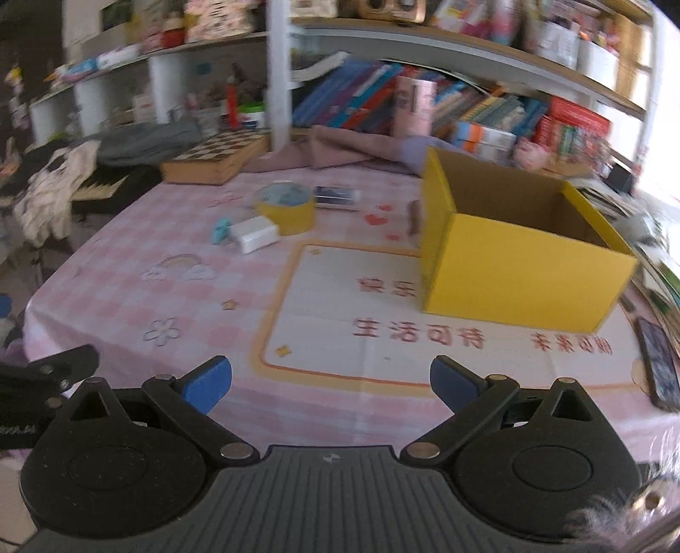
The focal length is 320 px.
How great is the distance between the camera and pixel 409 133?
0.64 m

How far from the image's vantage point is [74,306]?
30.8 centimetres

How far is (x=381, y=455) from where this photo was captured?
54 millimetres

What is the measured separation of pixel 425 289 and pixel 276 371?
173 millimetres

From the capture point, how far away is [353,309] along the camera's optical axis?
0.33 metres

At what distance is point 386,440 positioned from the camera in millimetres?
223

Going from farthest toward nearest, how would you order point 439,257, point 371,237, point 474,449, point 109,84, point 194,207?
point 109,84
point 194,207
point 371,237
point 439,257
point 474,449

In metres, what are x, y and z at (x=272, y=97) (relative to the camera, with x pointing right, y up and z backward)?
(-0.132, 0.431, -0.638)

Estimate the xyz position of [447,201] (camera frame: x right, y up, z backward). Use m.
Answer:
(0.107, 0.074, -0.268)

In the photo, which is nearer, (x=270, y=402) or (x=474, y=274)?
(x=270, y=402)

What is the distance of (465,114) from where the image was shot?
2.109ft

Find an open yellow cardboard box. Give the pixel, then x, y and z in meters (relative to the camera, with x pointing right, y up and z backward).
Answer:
[522,272], at (0.188, 0.010, -0.267)

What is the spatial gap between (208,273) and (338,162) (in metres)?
0.39

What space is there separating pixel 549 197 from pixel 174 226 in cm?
59.4

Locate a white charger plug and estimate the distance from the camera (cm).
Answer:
[254,234], 38.7 cm

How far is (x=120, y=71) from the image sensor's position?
84.9cm

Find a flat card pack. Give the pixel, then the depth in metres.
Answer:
(336, 196), 0.473 metres

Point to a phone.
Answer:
[656,366]

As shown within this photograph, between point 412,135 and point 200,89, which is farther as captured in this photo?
point 200,89

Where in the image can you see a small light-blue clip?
[221,229]

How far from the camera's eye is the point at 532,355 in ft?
0.92

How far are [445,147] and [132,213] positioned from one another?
653 mm
